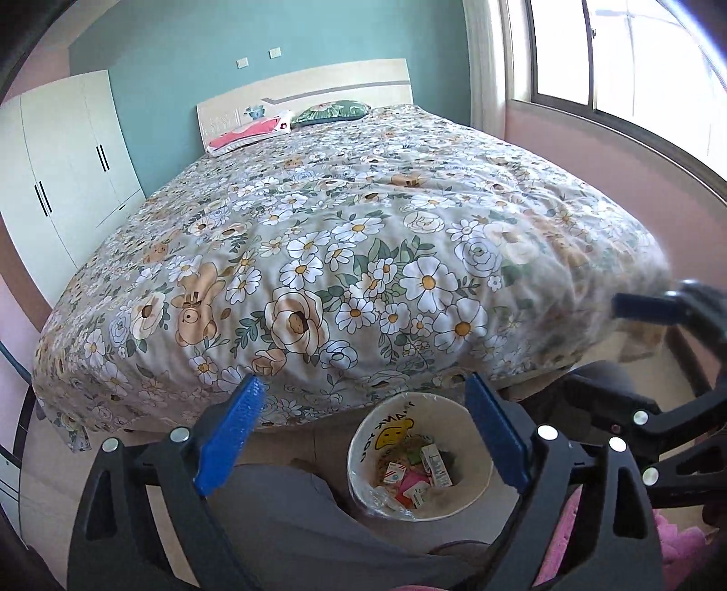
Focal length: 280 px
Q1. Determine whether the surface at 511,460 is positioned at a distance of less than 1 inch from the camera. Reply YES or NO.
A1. NO.

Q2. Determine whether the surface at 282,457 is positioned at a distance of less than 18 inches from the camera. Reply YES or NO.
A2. NO.

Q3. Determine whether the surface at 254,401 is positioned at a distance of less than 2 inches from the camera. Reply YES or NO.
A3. NO.

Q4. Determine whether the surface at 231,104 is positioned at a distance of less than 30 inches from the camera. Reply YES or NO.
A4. NO.

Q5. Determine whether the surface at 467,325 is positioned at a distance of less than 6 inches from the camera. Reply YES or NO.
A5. NO.

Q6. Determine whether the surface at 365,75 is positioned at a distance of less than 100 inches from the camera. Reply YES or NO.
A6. YES.

